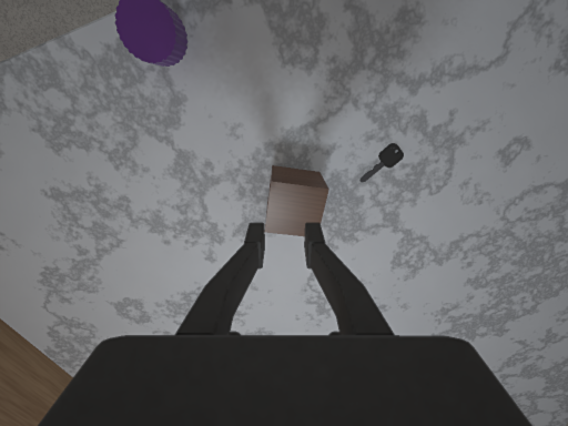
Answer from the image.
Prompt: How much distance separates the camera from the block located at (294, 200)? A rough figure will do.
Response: 22 cm

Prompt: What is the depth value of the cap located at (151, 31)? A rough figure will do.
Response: 18 cm

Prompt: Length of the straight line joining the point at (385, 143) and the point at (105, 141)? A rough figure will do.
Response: 28 cm

